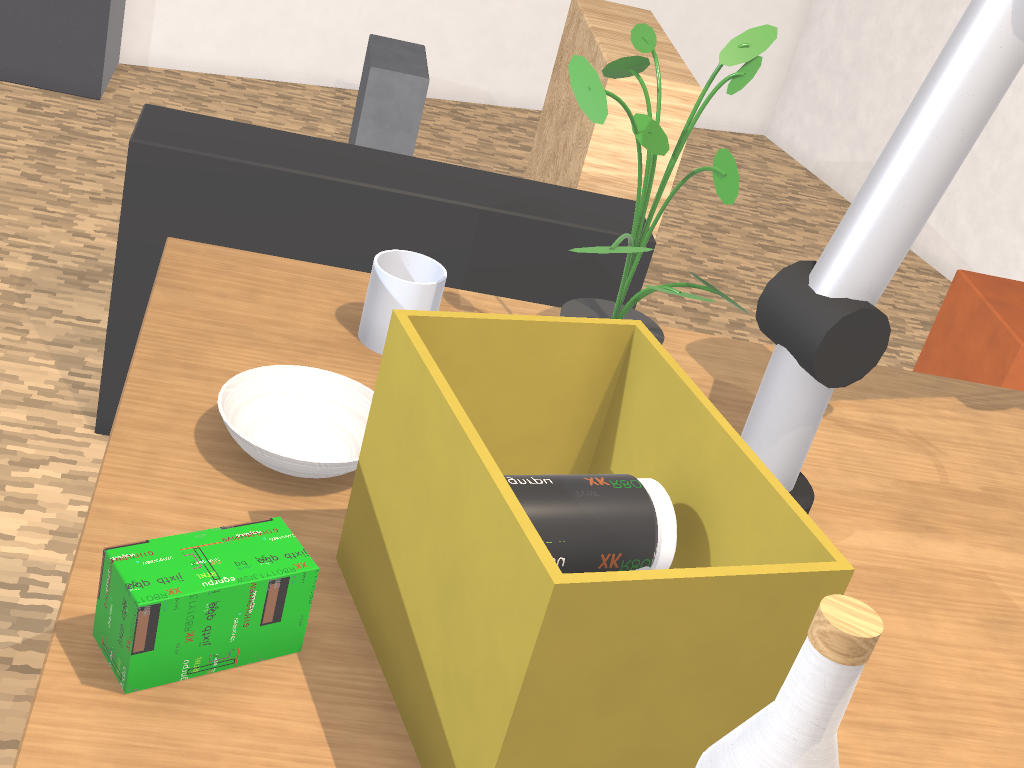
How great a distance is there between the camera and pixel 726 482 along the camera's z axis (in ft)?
3.061

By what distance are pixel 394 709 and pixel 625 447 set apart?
26.4cm

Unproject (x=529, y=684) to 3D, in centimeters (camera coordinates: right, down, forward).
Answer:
(1.0, 16.8, 77.5)

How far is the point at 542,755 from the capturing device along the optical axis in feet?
2.666

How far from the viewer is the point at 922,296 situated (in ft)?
13.323

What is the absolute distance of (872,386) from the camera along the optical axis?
1.590 meters

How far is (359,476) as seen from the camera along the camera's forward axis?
1028mm

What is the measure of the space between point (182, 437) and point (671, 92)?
1.488 m

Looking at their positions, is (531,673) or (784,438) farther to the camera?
(784,438)

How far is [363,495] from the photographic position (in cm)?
101.9

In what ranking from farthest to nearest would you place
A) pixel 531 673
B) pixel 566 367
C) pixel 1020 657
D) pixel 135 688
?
1. pixel 1020 657
2. pixel 566 367
3. pixel 135 688
4. pixel 531 673

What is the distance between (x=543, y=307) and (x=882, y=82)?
130.50 inches

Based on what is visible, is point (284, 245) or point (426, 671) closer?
point (426, 671)

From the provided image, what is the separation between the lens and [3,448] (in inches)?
92.69

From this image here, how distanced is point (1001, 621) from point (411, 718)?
1.919ft

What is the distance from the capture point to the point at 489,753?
810mm

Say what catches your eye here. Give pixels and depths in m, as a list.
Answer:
- mug [398,292]: 1.338 m

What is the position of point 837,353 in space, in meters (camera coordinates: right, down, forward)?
(0.273, -0.026, 1.164)
